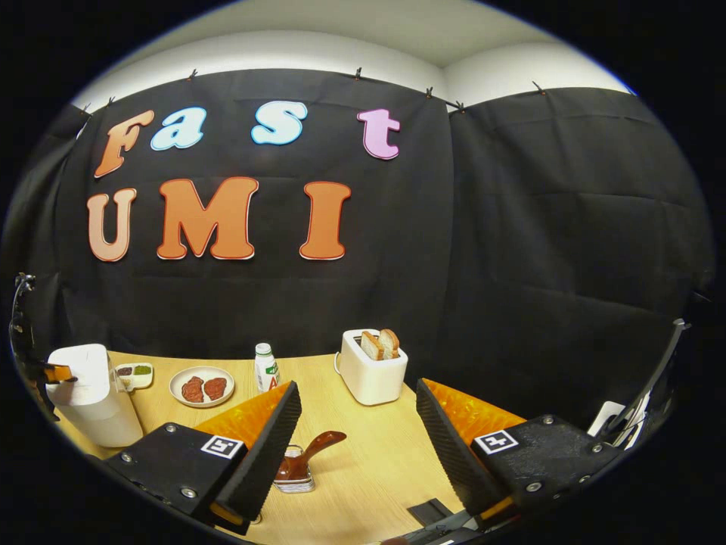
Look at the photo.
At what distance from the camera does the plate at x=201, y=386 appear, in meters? 0.501 meters
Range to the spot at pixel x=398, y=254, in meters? 0.944 meters
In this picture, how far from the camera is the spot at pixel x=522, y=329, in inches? 26.7 inches
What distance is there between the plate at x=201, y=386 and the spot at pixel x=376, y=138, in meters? 1.133 meters
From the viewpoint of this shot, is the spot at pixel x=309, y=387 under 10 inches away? No
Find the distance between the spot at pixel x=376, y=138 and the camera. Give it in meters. 0.823 meters
